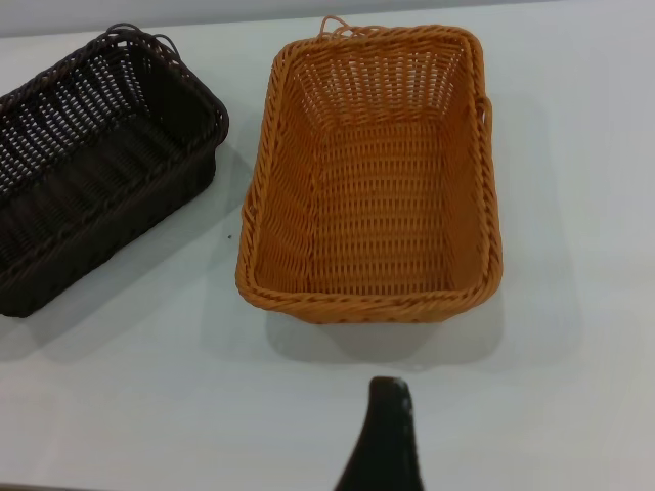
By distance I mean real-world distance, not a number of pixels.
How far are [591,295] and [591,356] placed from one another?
0.175ft

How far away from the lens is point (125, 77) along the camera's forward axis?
66.5cm

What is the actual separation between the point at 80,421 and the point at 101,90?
13.54 inches

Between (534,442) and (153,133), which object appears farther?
(153,133)

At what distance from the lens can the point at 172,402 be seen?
51.0cm

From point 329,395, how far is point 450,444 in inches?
3.89

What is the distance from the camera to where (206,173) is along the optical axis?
603 mm

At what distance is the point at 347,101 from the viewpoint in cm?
62.5

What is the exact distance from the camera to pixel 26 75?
764 mm

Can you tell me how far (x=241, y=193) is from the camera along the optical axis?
616 mm

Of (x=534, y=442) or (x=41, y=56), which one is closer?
(x=534, y=442)

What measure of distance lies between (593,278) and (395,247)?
0.163 m

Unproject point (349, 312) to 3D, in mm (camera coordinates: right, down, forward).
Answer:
(19, 43, 435)

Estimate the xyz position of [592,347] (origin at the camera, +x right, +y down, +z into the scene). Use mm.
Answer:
(208, 74, 483)

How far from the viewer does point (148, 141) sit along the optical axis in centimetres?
66.2

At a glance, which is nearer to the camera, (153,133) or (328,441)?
(328,441)

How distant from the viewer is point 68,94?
2.107 feet

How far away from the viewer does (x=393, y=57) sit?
1.914 ft

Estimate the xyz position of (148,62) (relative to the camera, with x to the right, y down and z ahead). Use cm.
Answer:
(-17.4, -18.9, 63.1)

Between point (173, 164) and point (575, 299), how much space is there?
1.163 feet

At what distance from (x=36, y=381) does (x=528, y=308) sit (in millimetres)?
419
